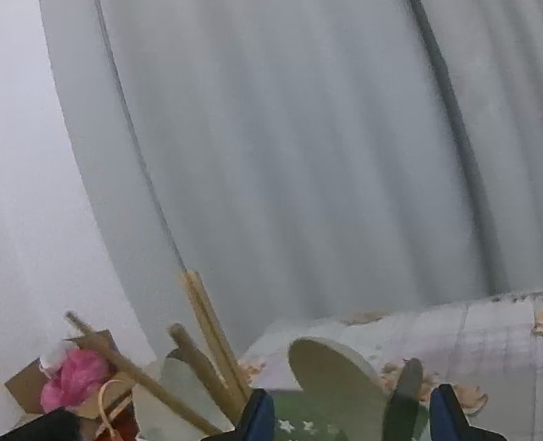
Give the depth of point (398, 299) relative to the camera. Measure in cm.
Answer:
107.9 centimeters.
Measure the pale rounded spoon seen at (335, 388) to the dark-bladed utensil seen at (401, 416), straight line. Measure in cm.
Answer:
3.3 centimeters.
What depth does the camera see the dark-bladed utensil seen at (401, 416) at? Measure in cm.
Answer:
16.1 centimeters.
